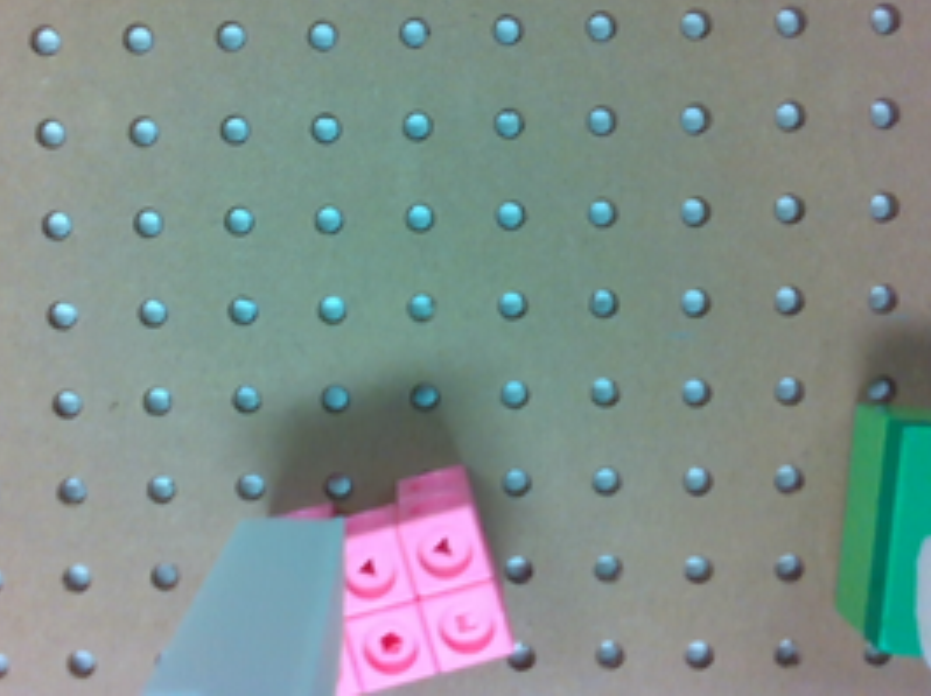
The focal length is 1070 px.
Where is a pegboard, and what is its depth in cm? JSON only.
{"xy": [264, 180], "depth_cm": 29.7}
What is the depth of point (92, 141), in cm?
29.7
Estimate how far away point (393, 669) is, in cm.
26.8
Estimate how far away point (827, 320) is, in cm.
29.8
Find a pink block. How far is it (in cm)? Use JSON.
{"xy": [390, 645], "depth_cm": 27.6}
